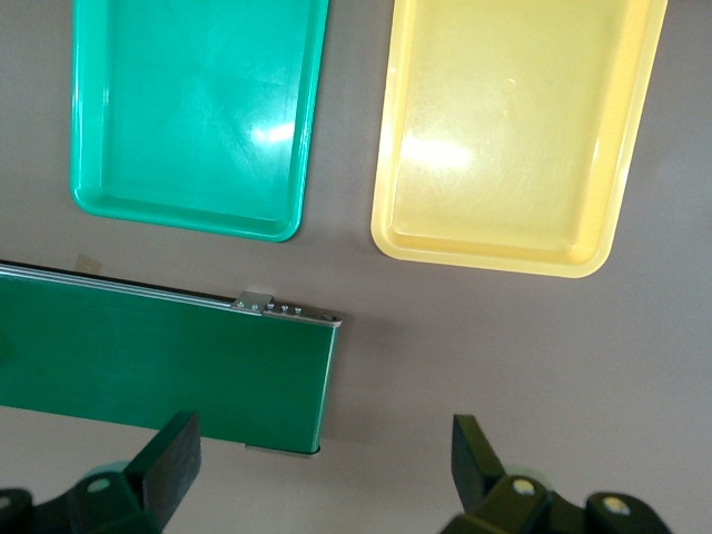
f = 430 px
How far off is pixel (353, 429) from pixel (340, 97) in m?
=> 0.398
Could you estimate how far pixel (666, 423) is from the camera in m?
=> 0.538
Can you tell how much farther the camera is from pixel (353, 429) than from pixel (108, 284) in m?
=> 0.088
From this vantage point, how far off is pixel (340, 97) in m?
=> 0.466
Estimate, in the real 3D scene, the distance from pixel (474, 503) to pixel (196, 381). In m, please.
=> 0.400
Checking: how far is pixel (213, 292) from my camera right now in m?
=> 0.511
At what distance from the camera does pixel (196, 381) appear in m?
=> 0.457
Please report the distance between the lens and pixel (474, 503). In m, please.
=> 0.118
